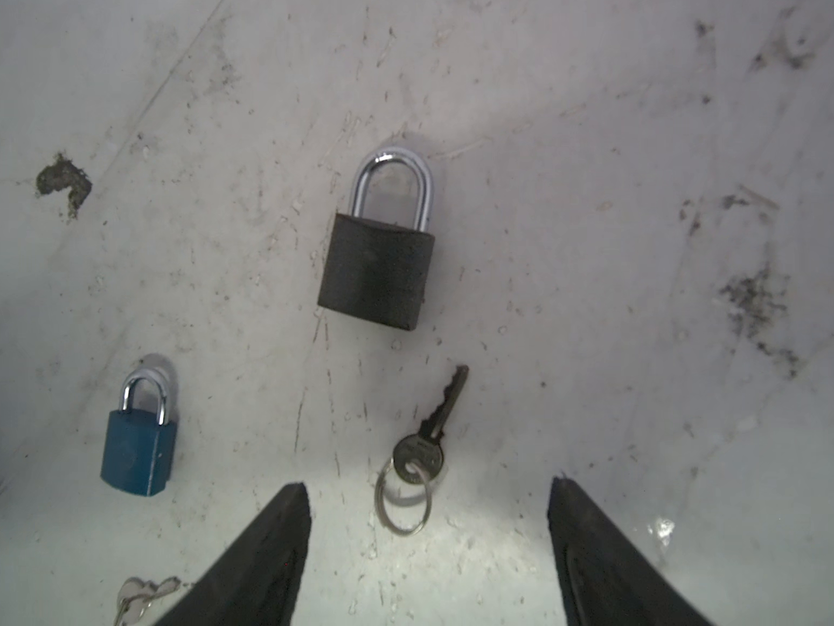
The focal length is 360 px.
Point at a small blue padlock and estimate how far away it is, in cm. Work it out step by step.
Position in the image: (142, 433)
Opposite edges: (108, 426), (175, 435)
Span in the image = sqrt((175 - 108)^2 + (435 - 426)^2) = 68 px
Real span: about 2.5 cm
Distance = focal length * real span / span in the image = 360 * 2.5 / 68 = 13.2 cm
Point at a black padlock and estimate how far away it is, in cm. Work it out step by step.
Position in the image: (379, 256)
Opposite edges: (365, 319), (402, 148)
Span in the image = sqrt((402 - 365)^2 + (319 - 148)^2) = 175 px
Real span: about 5.0 cm
Distance = focal length * real span / span in the image = 360 * 5.0 / 175 = 10.3 cm
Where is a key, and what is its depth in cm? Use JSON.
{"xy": [418, 449], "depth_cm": 11.8}
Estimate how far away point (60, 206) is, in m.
0.156
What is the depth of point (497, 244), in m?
0.112
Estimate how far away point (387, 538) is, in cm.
12.1
